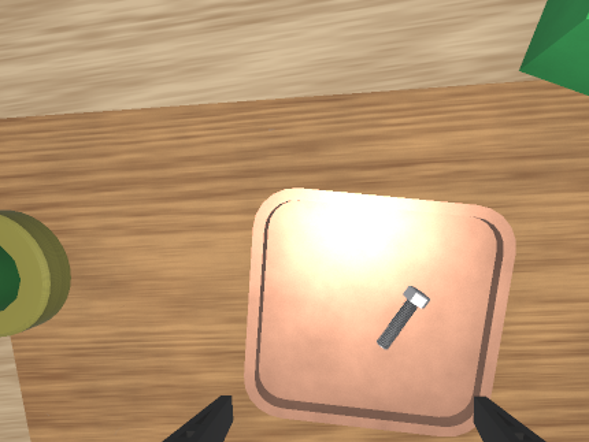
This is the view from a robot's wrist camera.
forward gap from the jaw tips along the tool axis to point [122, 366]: 10.8 cm
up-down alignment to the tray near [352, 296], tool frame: 1.8 cm up
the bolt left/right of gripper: right
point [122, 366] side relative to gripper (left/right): left
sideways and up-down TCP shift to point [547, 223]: 13.4 cm right / 7.0 cm up
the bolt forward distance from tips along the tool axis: 9.2 cm
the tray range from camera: 23.7 cm
